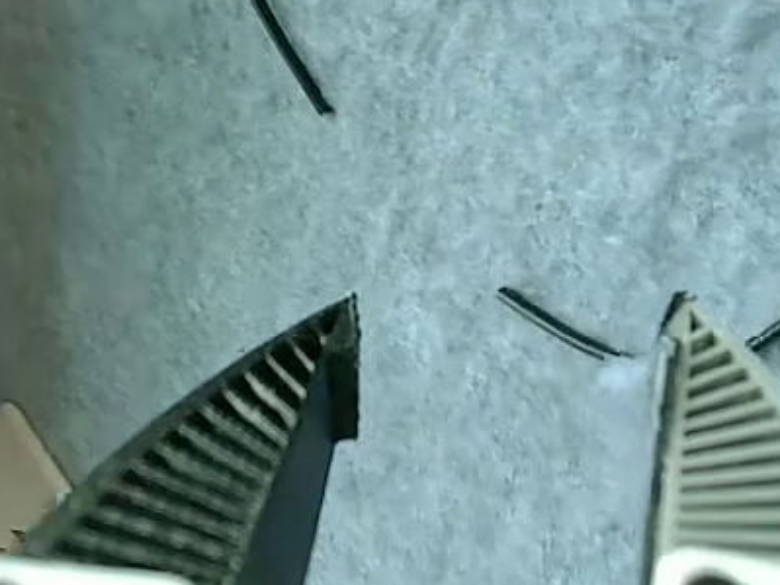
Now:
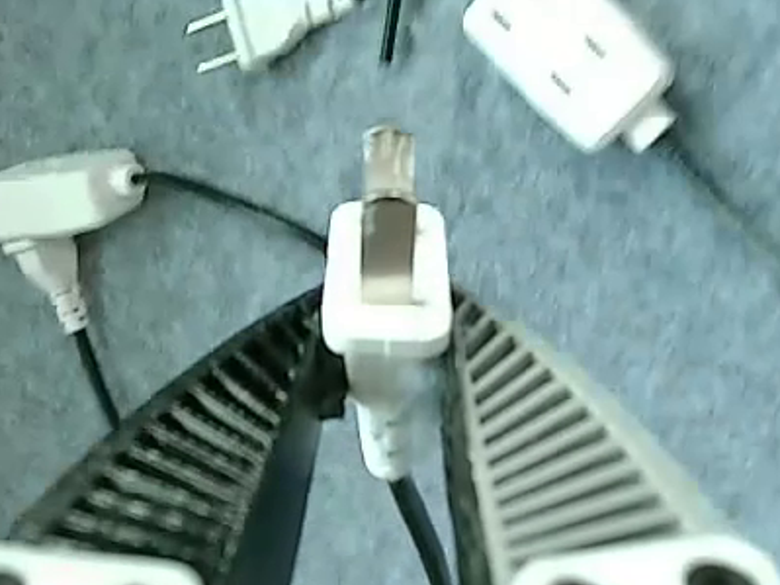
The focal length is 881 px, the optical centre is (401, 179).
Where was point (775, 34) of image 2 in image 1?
out of view
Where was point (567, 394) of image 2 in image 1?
on the gripper
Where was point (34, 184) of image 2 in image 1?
out of view
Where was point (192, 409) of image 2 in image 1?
on the gripper
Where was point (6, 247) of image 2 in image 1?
out of view
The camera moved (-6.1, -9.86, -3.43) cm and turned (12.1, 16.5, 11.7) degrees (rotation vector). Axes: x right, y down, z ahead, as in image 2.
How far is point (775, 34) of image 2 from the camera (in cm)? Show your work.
In image 1: out of view, so can't triangulate
Estimated depth ≈ 21.5 cm
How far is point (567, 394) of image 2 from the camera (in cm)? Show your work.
In image 1: it moves with the camera, so can't triangulate
Estimated depth ≈ 10.1 cm
